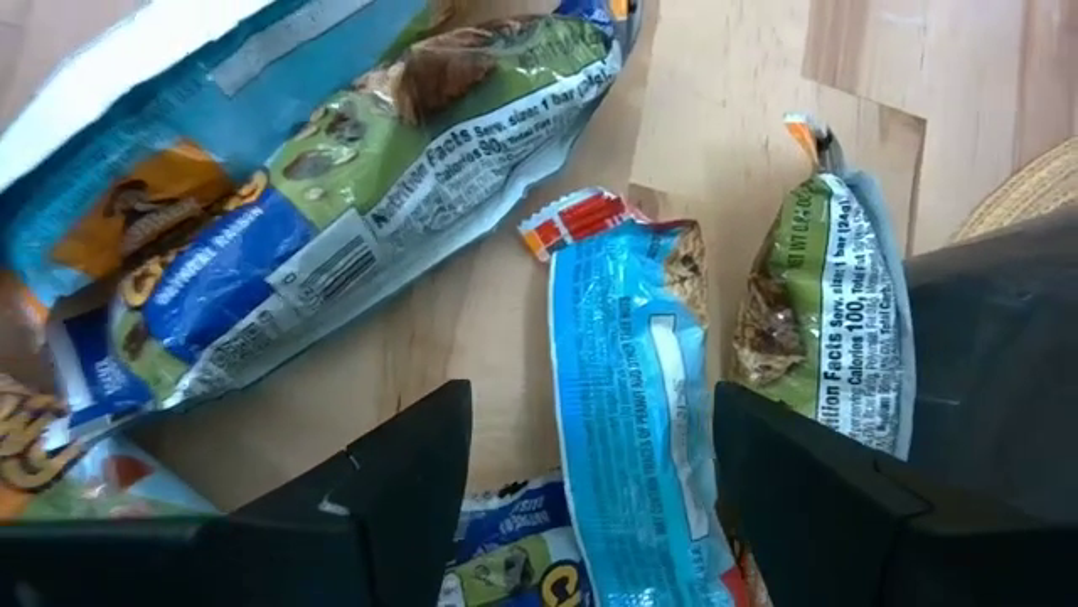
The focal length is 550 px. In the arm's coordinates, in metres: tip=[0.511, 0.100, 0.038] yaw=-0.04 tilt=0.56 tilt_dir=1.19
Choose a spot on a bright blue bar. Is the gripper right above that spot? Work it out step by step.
Bright blue bar: pixel (627, 380)
Where the gripper would land: (594, 403)
Gap right in the image ≈ 0.005 m
Gap up in the image ≈ 0.004 m
Image right, in the arm's axes = (cos(yaw), sin(yaw)) = (cos(-0.04), sin(-0.04)) = (0.999, -0.040)
Image up, in the arm's axes = (-sin(yaw), cos(yaw)) = (0.040, 0.999)
Move = gap right × image right + gap up × image up = 0.005 × (0.999, -0.040) + 0.004 × (0.040, 0.999) = (0.005, 0.004) m
New position = tip + move = (0.511, 0.100) + (0.005, 0.004) = (0.516, 0.104) m
Distance to move = √(0.005² + 0.004²) = 0.006 m
Lined up (within 0.02 m)? 0.006 < 0.02, so yes
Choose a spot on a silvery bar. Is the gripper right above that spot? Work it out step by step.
Silvery bar: pixel (834, 321)
Where the gripper would land: (594, 403)
Gap right in the image ≈ 0.053 m
Gap up in the image ≈ 0.018 m
Image right, in the arm's axes = (cos(yaw), sin(yaw)) = (cos(-0.04), sin(-0.04)) = (0.999, -0.040)
Image up, in the arm's axes = (-sin(yaw), cos(yaw)) = (0.040, 0.999)
Move = gap right × image right + gap up × image up = 0.053 × (0.999, -0.040) + 0.018 × (0.040, 0.999) = (0.054, 0.016) m
New position = tip + move = (0.511, 0.100) + (0.054, 0.016) = (0.565, 0.116) m
Distance to move = √(0.054² + 0.016²) = 0.056 m
Lined up (within 0.02 m)? 0.056 ≥ 0.02, so no
